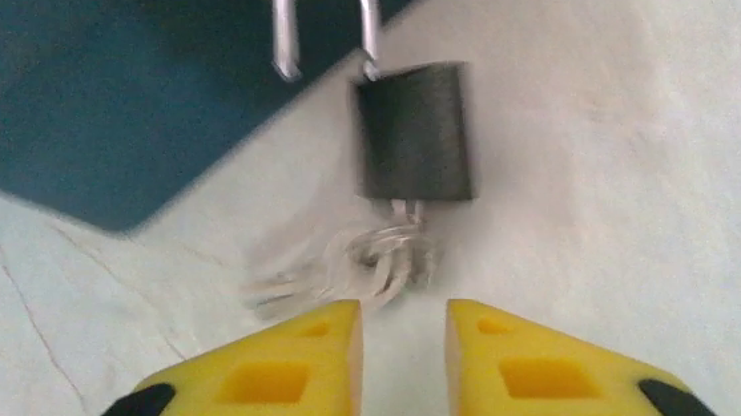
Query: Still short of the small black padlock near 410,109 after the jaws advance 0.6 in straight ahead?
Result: Yes
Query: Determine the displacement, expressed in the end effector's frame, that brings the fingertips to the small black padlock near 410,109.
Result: Right 0.1 in, up 1.2 in and forward 1.2 in
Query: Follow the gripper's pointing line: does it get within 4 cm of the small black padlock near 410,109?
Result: Yes
